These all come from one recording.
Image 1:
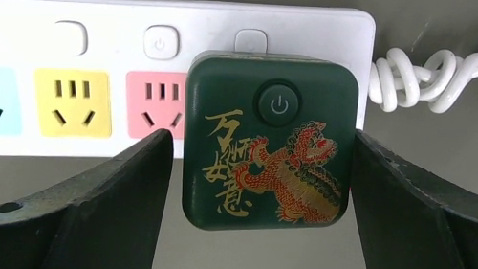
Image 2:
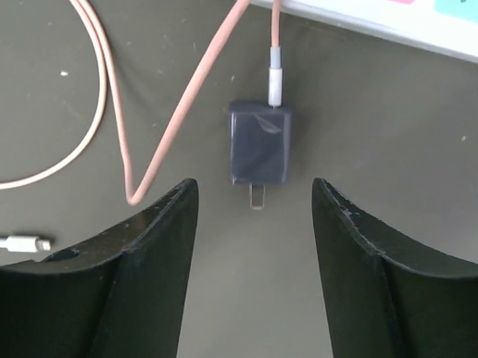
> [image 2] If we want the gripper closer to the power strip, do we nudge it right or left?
right
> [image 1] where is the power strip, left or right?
left
